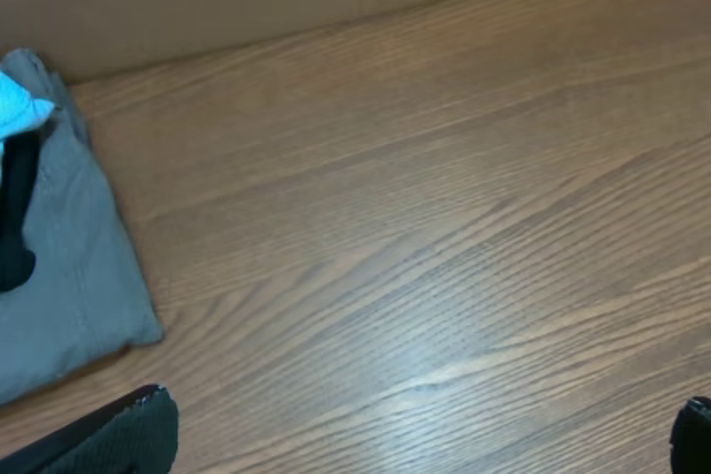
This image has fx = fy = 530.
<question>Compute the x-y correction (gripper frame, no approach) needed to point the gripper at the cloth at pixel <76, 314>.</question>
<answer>Left 9.6 in and down 5.5 in</answer>
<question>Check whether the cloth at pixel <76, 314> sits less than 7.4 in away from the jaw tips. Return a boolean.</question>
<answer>False</answer>
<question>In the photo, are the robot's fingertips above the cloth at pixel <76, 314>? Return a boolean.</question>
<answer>False</answer>
